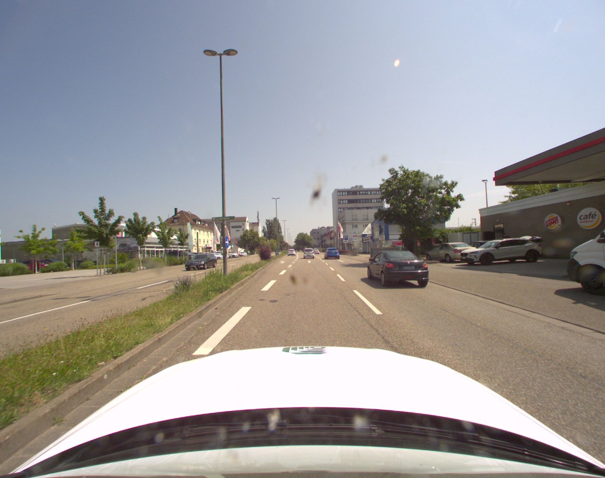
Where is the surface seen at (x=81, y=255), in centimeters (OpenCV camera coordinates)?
(-3673, 272, 4377)

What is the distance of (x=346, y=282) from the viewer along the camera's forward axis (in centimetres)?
1195

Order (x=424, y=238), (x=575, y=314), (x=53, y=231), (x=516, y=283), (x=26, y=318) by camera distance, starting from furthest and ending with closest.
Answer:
(x=53, y=231) > (x=424, y=238) > (x=516, y=283) > (x=26, y=318) > (x=575, y=314)

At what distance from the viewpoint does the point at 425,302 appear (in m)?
7.41

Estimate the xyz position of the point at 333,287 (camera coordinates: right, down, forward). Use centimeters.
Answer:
(120, 192, 1051)

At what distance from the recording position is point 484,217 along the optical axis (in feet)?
83.7

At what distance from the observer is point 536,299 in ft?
23.4

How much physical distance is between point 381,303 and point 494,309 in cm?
265

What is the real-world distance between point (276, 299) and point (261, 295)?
3.05ft

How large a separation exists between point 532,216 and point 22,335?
27.9 m

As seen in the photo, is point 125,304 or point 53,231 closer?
point 125,304

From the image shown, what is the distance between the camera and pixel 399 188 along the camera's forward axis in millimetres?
21944

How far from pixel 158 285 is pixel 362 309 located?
39.6ft

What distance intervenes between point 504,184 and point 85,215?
2829cm

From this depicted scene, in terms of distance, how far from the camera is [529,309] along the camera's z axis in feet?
20.5

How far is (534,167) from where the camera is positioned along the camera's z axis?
46.2ft

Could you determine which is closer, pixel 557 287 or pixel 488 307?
pixel 488 307

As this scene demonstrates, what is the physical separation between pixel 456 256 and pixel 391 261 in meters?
12.0

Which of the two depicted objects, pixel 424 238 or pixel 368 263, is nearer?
pixel 424 238

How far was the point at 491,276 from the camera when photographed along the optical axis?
1184 cm

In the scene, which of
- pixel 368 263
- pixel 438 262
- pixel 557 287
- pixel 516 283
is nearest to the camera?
pixel 557 287

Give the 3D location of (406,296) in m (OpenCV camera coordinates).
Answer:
(3.28, 1.80, 8.39)

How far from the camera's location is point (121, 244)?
1620 inches
